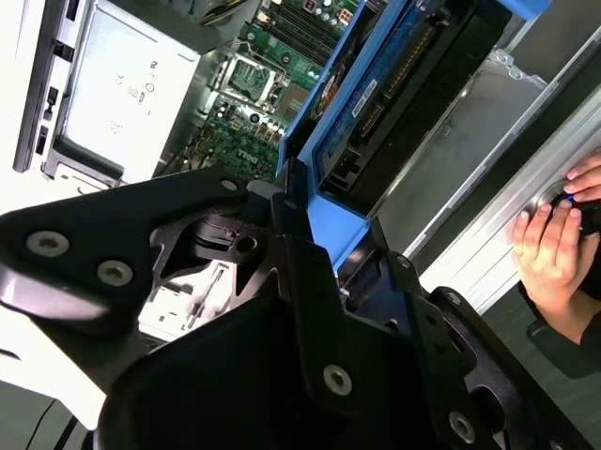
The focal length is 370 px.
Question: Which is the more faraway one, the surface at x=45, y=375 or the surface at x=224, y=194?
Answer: The surface at x=224, y=194.

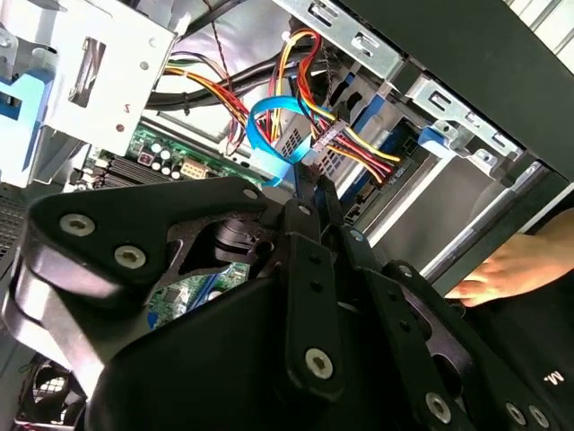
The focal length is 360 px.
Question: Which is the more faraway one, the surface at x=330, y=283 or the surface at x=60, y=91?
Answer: The surface at x=60, y=91.

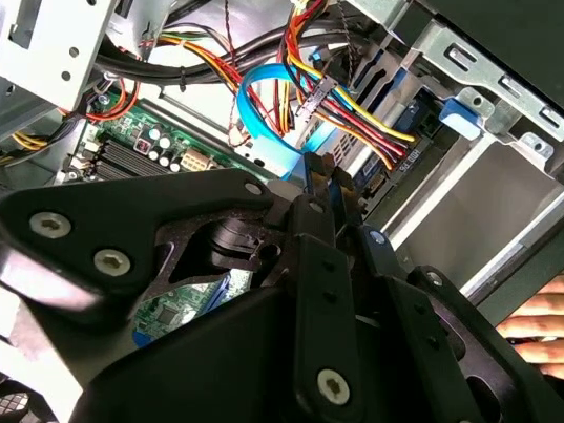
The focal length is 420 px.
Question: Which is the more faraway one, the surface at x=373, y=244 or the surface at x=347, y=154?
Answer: The surface at x=347, y=154.

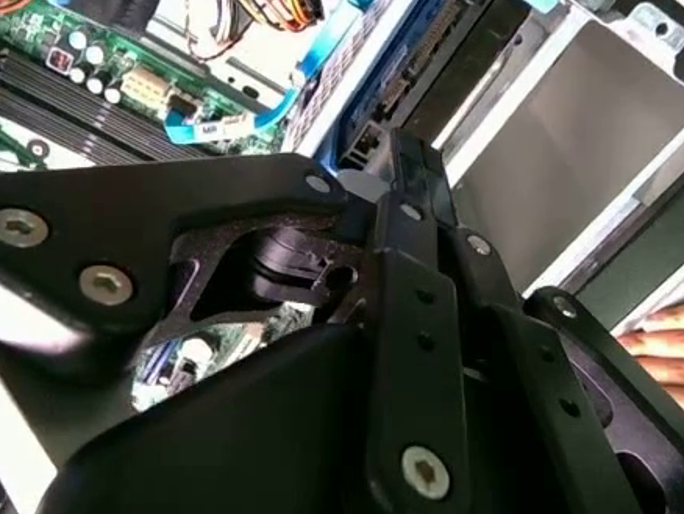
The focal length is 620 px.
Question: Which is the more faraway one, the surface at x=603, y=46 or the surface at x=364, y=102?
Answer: The surface at x=603, y=46.

